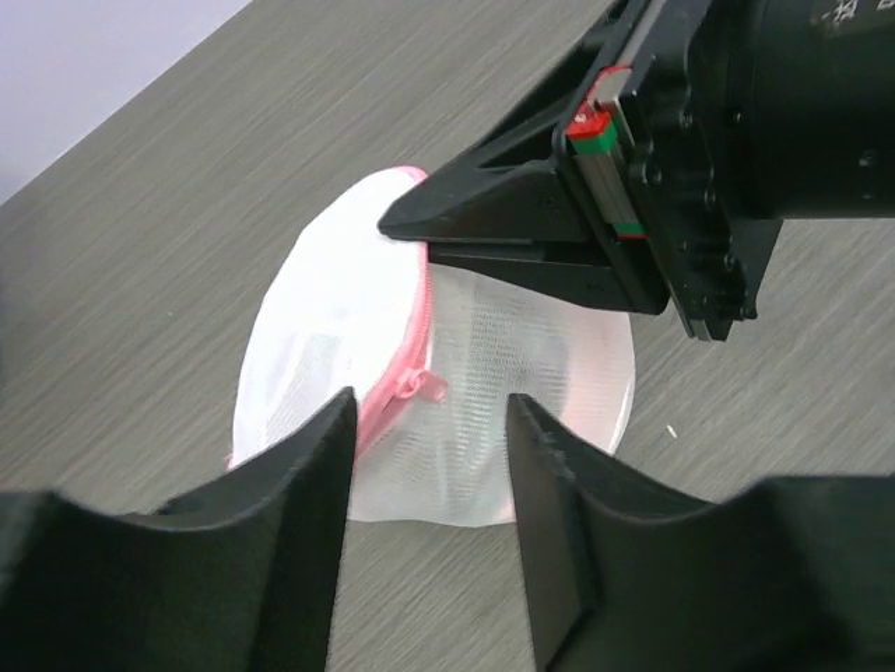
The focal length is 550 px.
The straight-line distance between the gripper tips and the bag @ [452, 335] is 1.7 inches.
